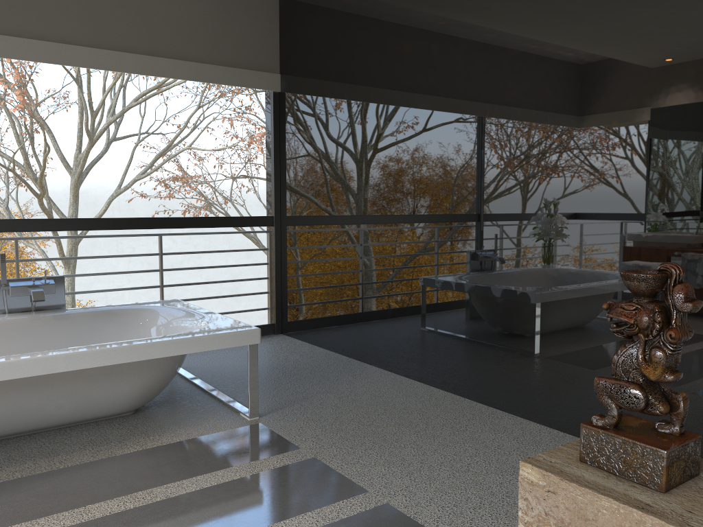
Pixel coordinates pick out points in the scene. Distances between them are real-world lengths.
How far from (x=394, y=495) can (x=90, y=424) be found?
1773 millimetres

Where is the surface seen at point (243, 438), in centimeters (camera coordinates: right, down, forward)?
(-55, 92, 307)

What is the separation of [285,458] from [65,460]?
1.01m

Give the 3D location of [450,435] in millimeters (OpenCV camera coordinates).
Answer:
(508, 912, 3117)

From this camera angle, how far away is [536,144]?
320cm

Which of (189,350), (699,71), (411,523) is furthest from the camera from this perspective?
(189,350)

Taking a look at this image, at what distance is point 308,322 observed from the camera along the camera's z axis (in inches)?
204

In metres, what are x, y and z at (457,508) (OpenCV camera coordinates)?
(0.41, 0.97, 2.36)

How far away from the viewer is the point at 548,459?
1.14 meters

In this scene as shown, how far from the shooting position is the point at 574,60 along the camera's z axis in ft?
9.82

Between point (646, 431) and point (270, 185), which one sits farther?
point (270, 185)

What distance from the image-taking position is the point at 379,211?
4.31m

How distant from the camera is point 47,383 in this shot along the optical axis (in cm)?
294

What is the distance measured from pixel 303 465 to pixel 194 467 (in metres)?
0.49

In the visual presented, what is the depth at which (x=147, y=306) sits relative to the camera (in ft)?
13.4

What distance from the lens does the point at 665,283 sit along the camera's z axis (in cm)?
104

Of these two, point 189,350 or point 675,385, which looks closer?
point 675,385

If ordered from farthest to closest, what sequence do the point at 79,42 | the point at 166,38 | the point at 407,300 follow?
the point at 166,38 > the point at 79,42 > the point at 407,300

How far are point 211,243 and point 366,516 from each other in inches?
200

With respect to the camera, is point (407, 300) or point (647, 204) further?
point (407, 300)

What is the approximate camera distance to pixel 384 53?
4.18m

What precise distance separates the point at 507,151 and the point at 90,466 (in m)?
2.62

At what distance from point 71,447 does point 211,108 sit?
4994 millimetres
